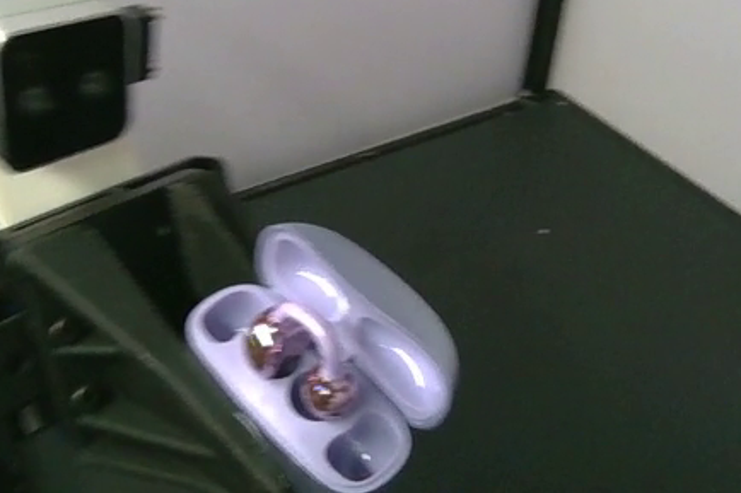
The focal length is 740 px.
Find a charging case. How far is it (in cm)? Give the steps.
Pixel: (347, 452)
Endpoints: (256, 255), (407, 457)
Apparent size = sqrt((407 - 256)^2 + (457 - 255)^2) = 252 px
True size ≈ 6.2 cm
Distance = focal length * true size / apparent size = 740 * 6.2 / 252 = 18.2 cm
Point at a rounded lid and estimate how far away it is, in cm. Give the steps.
Pixel: (313, 265)
Endpoints: (276, 225), (452, 394)
Apparent size = sqrt((452 - 276)^2 + (394 - 225)^2) = 244 px
True size ≈ 5.9 cm
Distance = focal length * true size / apparent size = 740 * 5.9 / 244 = 17.9 cm
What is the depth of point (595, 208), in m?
0.78
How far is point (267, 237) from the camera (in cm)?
19.2
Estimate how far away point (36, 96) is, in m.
0.20
